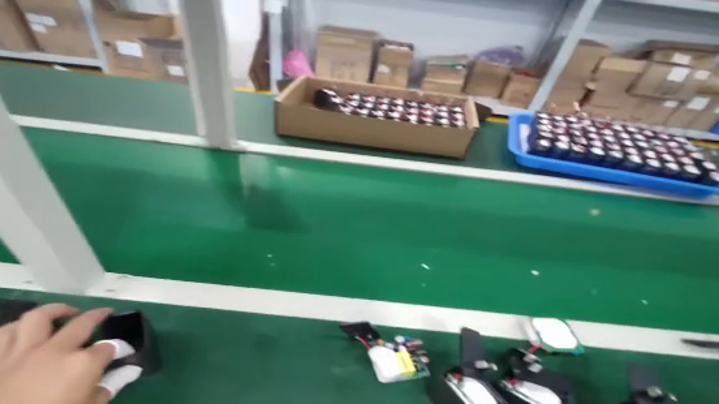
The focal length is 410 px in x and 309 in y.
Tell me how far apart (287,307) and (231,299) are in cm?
6.1

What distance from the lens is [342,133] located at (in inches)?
32.71

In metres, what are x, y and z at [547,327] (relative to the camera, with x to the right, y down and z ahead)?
(0.201, 0.178, 0.417)

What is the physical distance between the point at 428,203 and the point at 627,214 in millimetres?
350

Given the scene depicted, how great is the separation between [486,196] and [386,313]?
1.218 feet

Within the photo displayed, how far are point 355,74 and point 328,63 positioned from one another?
8.83 inches

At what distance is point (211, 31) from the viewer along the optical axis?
63.5 cm

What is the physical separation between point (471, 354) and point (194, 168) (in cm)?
58.4

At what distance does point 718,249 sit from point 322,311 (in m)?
0.644

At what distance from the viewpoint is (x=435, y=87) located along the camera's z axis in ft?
10.171

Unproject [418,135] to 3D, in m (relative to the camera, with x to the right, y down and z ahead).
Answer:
(0.117, -0.171, 0.826)

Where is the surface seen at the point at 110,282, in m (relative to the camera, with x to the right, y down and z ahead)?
(-0.272, 0.117, 0.443)

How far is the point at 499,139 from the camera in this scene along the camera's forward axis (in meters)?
0.930

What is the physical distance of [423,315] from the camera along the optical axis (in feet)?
1.412

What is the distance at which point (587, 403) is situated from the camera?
1.165ft

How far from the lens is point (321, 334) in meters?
0.398

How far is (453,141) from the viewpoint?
82.3cm

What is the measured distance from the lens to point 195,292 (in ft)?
1.434
